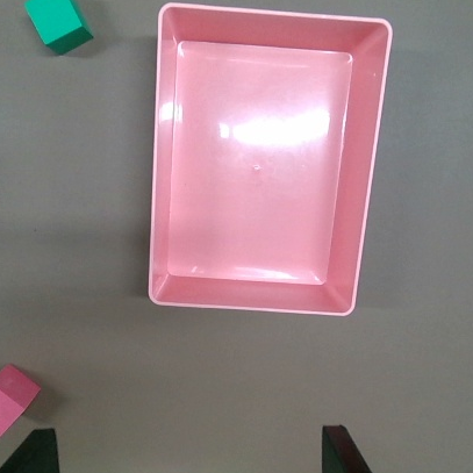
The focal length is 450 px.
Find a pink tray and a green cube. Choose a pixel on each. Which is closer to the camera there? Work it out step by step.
Pink tray: pixel (270, 95), depth ≈ 56.1 cm
Green cube: pixel (52, 11), depth ≈ 49.2 cm
Compare the depths: 49.2 < 56.1
Closer: green cube
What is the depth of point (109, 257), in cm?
61.4
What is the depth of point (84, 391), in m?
0.66
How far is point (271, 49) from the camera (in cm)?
54.8
